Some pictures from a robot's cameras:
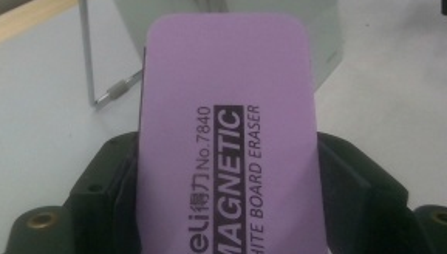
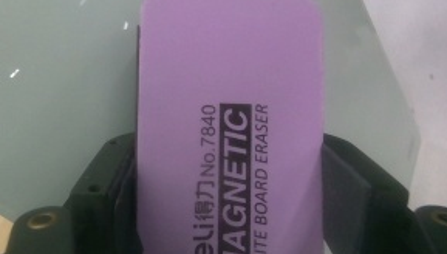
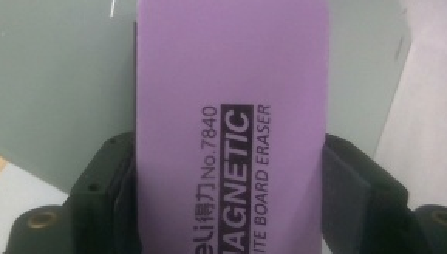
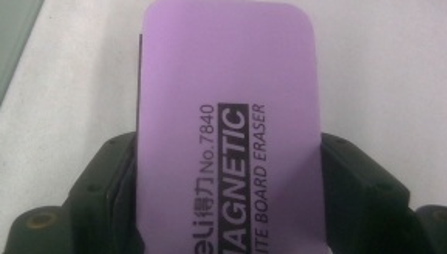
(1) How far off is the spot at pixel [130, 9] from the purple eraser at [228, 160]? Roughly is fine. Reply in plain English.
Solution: The estimated distance from the spot at pixel [130, 9] to the purple eraser at [228, 160] is 77 mm.
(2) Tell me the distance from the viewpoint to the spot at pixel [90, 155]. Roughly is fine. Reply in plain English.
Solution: The spot at pixel [90, 155] sits 109 mm from the camera.
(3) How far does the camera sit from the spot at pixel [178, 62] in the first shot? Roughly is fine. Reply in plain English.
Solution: From the lens, the spot at pixel [178, 62] in the first shot is about 86 mm away.
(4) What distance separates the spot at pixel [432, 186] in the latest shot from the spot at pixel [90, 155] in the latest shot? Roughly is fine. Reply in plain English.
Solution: The vector from the spot at pixel [432, 186] in the latest shot to the spot at pixel [90, 155] in the latest shot has a length of 125 mm.
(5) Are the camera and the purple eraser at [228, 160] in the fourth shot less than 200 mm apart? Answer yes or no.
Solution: yes
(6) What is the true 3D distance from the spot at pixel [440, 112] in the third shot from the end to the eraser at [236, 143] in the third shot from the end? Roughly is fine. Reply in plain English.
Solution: A straight line from the spot at pixel [440, 112] in the third shot from the end to the eraser at [236, 143] in the third shot from the end would be 299 mm long.
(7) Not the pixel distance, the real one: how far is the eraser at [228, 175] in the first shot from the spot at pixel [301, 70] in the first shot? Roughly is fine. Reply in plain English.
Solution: The real-world distance between the eraser at [228, 175] in the first shot and the spot at pixel [301, 70] in the first shot is approximately 33 mm.
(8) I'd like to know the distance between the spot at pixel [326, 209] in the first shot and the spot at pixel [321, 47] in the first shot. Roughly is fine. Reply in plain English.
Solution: The straight-line distance between the spot at pixel [326, 209] in the first shot and the spot at pixel [321, 47] in the first shot is 248 mm.
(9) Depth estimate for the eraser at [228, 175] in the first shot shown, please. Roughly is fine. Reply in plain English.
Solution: The camera's distance to the eraser at [228, 175] in the first shot shown comes out to 79 mm.
